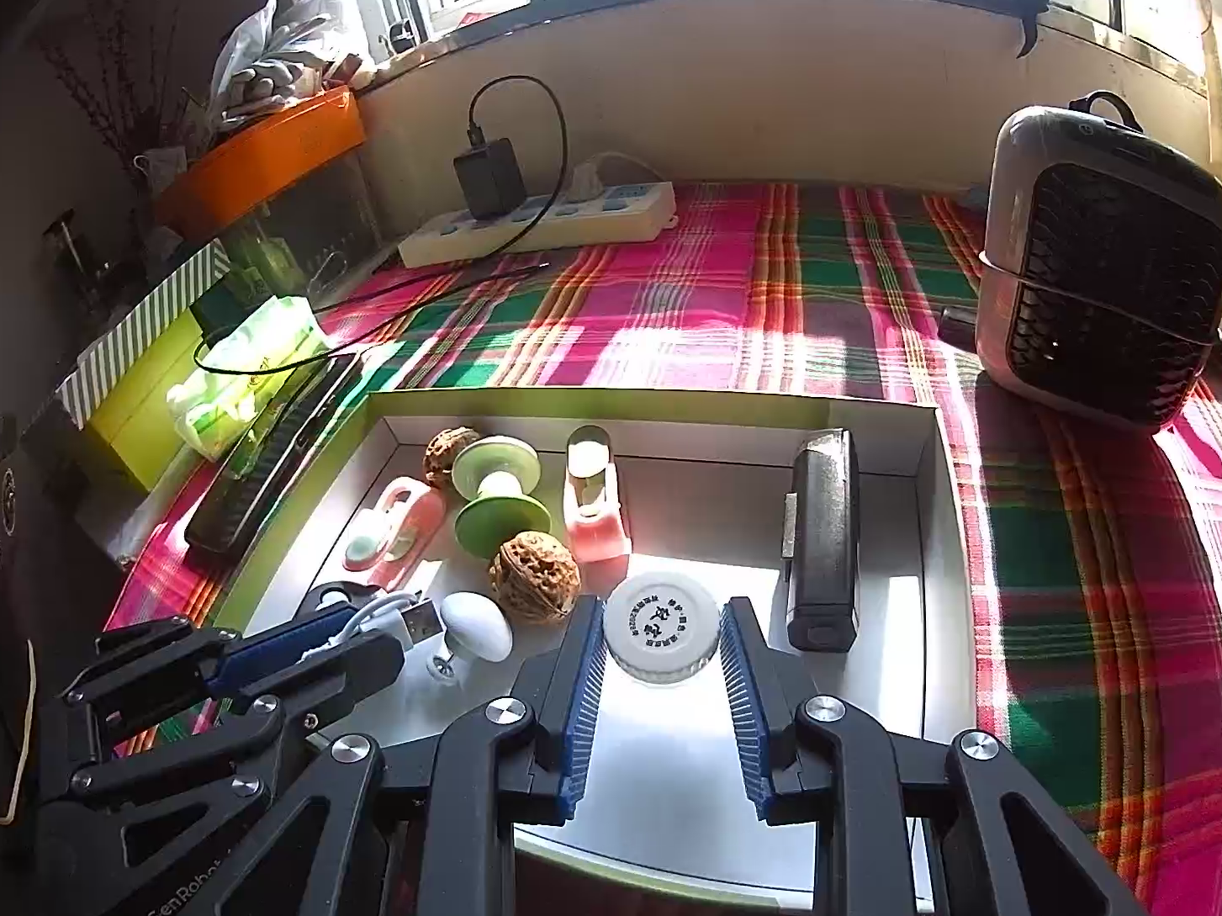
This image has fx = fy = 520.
(1) With the wrist camera held in place, toward which side should the black case at column 822, row 541 be moved to centre it horizontally in the image?
A: left
B: right
Solution: A: left
(2) Right or left: which way would the box at column 939, row 507 need to move to be horizontally centred in the frame?
A: right
B: left
Solution: B: left
(3) in this photo, which way does the green spool have to slide to end up at the box at column 939, row 507: right or left?
A: right
B: left
Solution: A: right
(4) Pick up or down. In the frame, which way is the power strip from the green spool?
A: down
B: up
Solution: B: up
(5) Is the box at column 939, row 507 located up or down from the power strip, as seen in the picture?
A: up
B: down
Solution: B: down
(6) would the box at column 939, row 507 travel farther from the camera or closer to it on its way to the power strip?
A: closer
B: farther
Solution: B: farther
